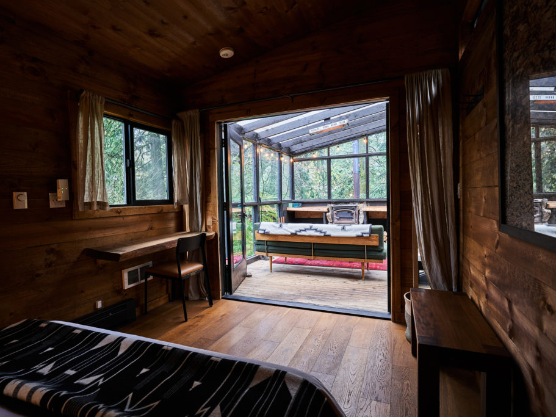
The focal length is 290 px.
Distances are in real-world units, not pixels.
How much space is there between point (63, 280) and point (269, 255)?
3049 mm

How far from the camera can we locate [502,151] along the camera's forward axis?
129cm

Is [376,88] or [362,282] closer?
[376,88]

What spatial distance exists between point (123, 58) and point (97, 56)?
25 cm

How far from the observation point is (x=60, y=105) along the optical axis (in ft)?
7.64

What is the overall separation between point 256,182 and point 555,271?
5373 mm

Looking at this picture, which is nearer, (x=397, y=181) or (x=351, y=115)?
(x=397, y=181)

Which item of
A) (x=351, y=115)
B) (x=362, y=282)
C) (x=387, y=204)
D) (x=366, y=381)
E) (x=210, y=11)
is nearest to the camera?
(x=366, y=381)

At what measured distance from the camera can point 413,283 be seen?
104 inches

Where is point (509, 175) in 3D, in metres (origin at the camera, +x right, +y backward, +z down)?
(0.99, -1.24, -0.14)

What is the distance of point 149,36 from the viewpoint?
2.58 m

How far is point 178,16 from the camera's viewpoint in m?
2.43

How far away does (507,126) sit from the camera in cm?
124

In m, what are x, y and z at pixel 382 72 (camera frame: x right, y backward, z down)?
(0.98, -2.71, -1.28)

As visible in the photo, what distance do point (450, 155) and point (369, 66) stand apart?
1.13 metres

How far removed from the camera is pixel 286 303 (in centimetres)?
330

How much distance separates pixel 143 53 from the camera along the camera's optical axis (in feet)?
9.15

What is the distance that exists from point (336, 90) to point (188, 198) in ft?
6.76

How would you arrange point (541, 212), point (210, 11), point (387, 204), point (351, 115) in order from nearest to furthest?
point (541, 212)
point (210, 11)
point (387, 204)
point (351, 115)

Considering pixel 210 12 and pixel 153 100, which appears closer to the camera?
pixel 210 12

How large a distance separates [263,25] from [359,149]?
6051 millimetres

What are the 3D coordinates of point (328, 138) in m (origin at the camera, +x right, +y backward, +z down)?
(1.40, -7.98, -1.95)

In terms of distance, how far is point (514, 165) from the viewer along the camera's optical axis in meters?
1.18
